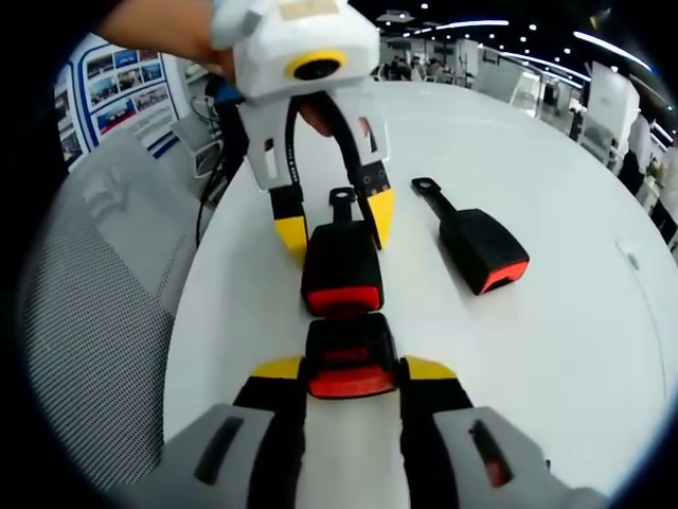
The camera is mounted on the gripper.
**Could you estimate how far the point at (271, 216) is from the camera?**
~23.1 centimeters

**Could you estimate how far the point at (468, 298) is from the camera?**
~14.6 centimeters

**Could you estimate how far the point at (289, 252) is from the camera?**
~19.4 centimeters

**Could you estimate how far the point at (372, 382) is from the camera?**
~10.3 centimeters

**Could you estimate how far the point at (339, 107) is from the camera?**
~12.6 centimeters

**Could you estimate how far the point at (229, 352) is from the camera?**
~13.8 centimeters

